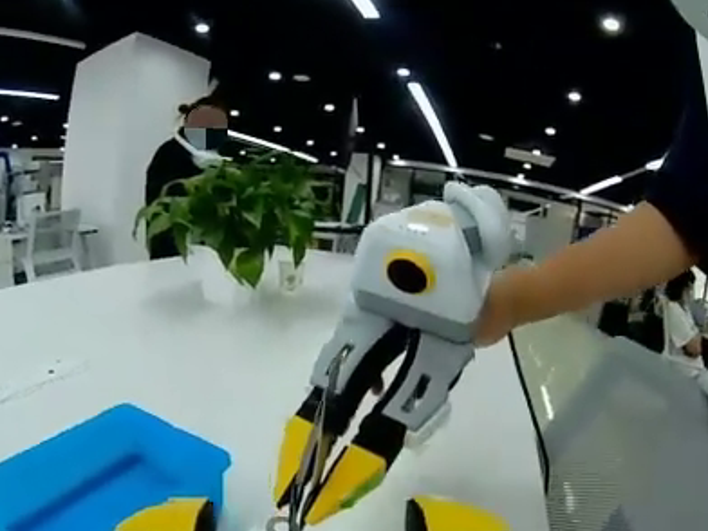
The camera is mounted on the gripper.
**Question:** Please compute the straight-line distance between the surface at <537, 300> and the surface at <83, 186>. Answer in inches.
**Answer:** approx 142.0 inches

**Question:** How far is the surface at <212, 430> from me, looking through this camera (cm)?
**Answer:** Its depth is about 33.3 centimetres.

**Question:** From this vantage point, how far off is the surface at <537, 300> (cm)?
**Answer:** I'd estimate 26.4 centimetres.

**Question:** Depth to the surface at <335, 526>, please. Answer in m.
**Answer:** The camera is 0.235 metres from the surface at <335, 526>.

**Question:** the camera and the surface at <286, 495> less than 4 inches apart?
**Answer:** No

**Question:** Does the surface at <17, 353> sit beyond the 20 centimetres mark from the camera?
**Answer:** Yes

